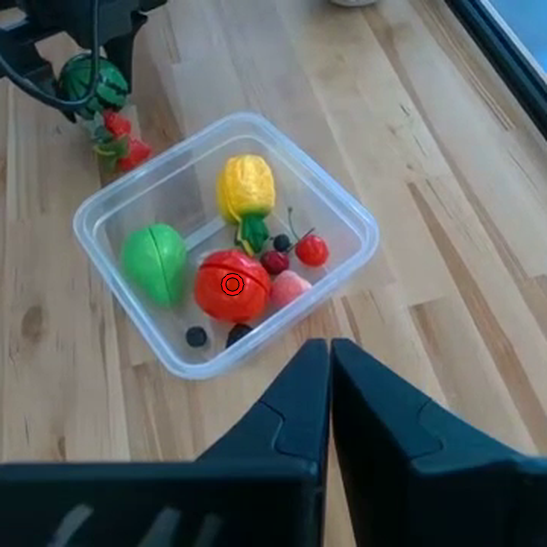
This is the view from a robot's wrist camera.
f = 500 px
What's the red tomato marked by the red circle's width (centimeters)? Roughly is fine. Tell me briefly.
Roughly 6 centimeters.
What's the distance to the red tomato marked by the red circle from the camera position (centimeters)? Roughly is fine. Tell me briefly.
About 35 centimeters from the camera.
